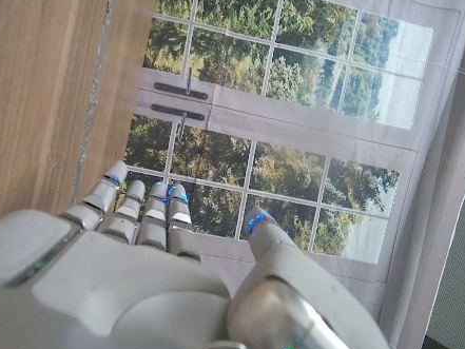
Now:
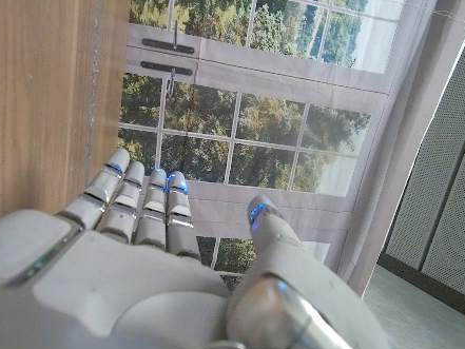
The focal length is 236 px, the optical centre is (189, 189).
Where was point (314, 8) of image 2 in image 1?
[333, 63]
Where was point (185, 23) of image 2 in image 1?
[199, 70]
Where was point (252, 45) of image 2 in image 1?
[268, 95]
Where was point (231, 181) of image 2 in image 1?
[243, 237]
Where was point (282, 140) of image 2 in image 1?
[300, 194]
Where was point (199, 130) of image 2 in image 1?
[209, 177]
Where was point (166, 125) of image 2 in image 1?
[173, 170]
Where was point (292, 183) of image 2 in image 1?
[313, 244]
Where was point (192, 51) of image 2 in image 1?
[205, 96]
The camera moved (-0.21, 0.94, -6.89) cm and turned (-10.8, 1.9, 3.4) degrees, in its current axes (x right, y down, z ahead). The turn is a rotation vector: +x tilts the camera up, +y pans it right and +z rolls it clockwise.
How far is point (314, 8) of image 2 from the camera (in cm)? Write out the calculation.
In image 1: (333, 63)
Lens distortion: small, but non-square pixels can throw off triangulation
Estimated depth ≈ 58.6 cm
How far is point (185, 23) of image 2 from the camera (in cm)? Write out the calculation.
In image 1: (199, 70)
Lens distortion: small, but non-square pixels can throw off triangulation
Estimated depth ≈ 55.9 cm
